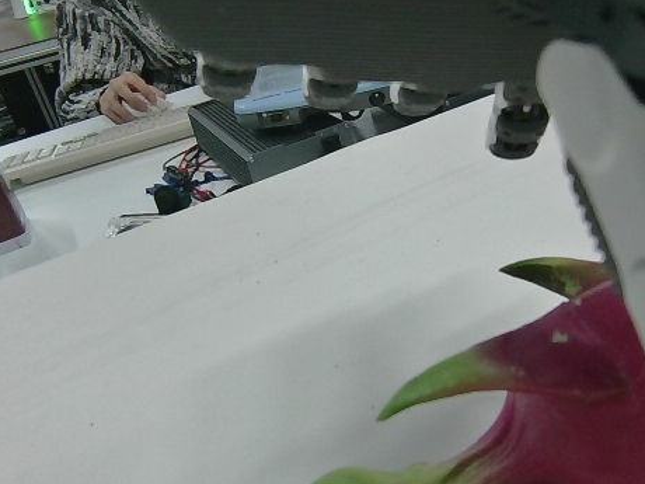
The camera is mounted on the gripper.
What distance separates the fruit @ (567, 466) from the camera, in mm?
183 millimetres
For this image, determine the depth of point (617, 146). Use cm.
7.4 centimetres
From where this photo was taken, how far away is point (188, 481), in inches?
11.3 inches
